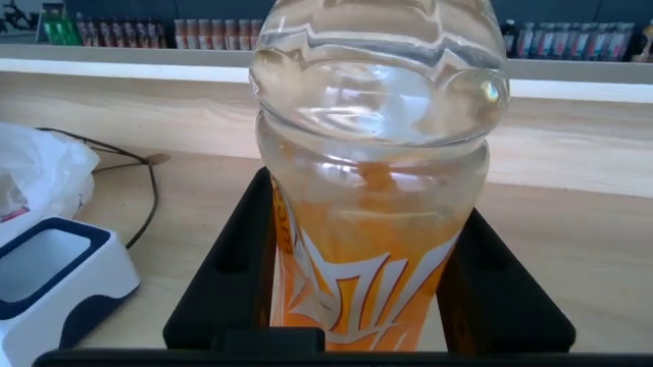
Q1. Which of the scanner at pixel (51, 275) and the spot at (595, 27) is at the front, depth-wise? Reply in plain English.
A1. Pretty sure it's the scanner at pixel (51, 275).

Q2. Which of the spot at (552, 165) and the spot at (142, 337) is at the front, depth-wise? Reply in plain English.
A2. Pretty sure it's the spot at (142, 337).

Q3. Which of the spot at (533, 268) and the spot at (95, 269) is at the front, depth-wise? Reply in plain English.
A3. Pretty sure it's the spot at (95, 269).

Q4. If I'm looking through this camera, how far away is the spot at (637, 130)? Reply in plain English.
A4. Approximately 0.42 meters.

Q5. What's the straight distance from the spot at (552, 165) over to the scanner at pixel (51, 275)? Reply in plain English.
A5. Somewhere around 0.58 meters.

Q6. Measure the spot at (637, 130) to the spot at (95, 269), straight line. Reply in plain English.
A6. roughly 0.61 meters

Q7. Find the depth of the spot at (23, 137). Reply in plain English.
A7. The spot at (23, 137) sits about 0.47 meters away.

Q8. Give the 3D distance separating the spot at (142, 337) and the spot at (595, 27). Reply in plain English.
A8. I'd say 1.89 meters.

